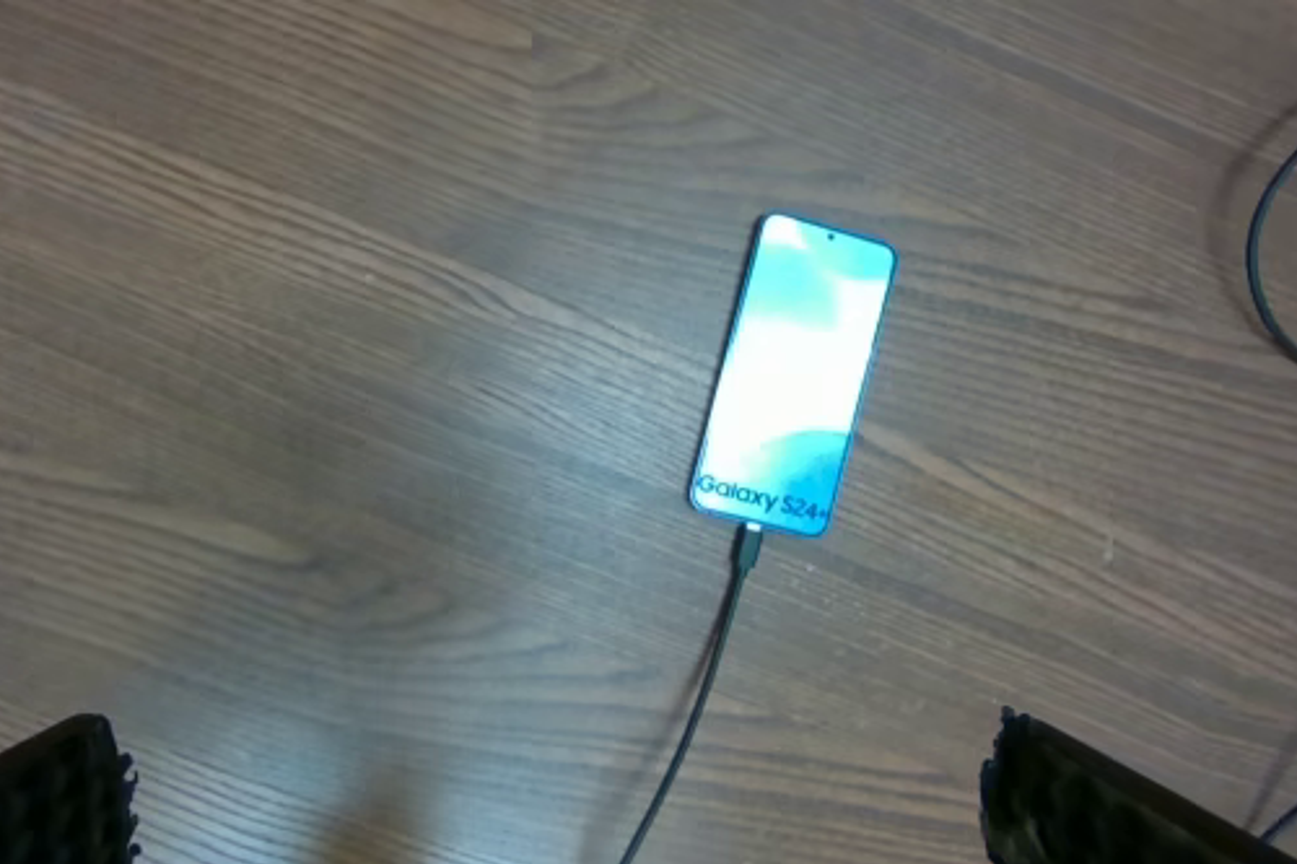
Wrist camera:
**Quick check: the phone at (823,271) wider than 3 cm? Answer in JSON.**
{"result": true}

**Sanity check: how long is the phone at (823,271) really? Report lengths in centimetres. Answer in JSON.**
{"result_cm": 15.5}

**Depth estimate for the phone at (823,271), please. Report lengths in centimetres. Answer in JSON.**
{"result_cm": 43.1}

